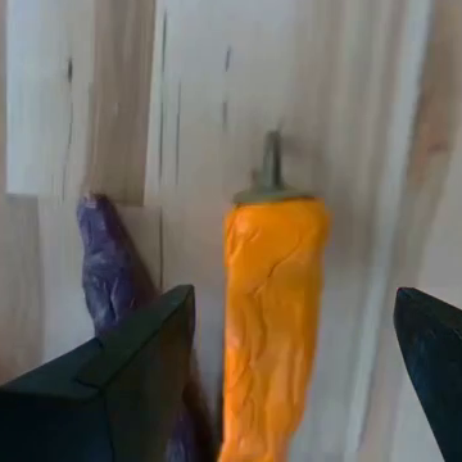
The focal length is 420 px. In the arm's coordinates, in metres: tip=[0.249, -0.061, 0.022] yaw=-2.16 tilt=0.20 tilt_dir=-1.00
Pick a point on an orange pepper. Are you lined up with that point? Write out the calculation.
Orange pepper: at (266, 321)
Spot straight below the gripper: (300, 300)
Gap right in the image ≈ -0.010 m
Gap up in the image ≈ -0.005 m
Image right, in the arm's axes = (cos(yaw), sin(yaw)) = (cos(-2.16), sin(-2.16)) = (-0.556, -0.831)
Image up, in the arm's axes = (-sin(yaw), cos(yaw)) = (0.831, -0.556)
Move = gap right × image right + gap up × image up = -0.010 × (-0.556, -0.831) + (-0.005) × (0.831, -0.556) = (0.001, 0.011) m
Target = tip + move = (0.249, -0.061) + (0.001, 0.011) = (0.250, -0.050) m
Distance to move = √(0.001² + 0.011²) = 0.011 m
Lined up (within 0.02 m)? 0.011 < 0.02, so yes
